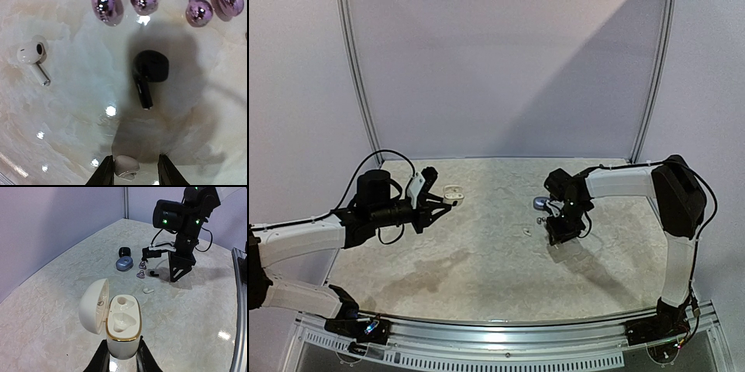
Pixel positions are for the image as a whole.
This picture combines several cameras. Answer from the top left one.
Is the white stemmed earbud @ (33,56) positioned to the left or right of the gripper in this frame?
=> Left.
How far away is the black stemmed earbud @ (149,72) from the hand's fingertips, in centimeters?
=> About 6.7 cm.
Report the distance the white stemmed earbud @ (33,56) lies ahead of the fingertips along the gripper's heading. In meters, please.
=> About 0.010 m.
